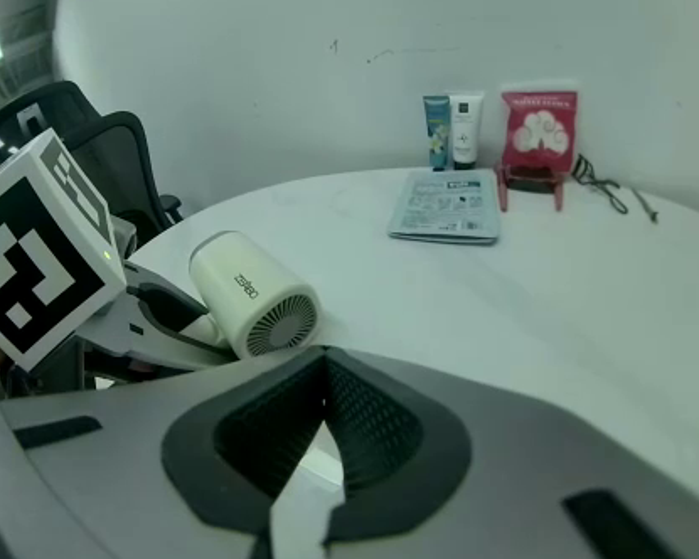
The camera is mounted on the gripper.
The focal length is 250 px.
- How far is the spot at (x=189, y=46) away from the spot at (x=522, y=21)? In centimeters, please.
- 71.7 cm
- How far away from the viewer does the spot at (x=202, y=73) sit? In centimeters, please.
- 43.9 cm
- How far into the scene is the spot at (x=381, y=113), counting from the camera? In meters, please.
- 0.350 m
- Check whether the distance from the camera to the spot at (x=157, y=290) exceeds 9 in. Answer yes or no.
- no
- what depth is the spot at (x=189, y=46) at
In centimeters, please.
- 39.4 cm
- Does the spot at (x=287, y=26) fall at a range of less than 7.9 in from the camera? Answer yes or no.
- no
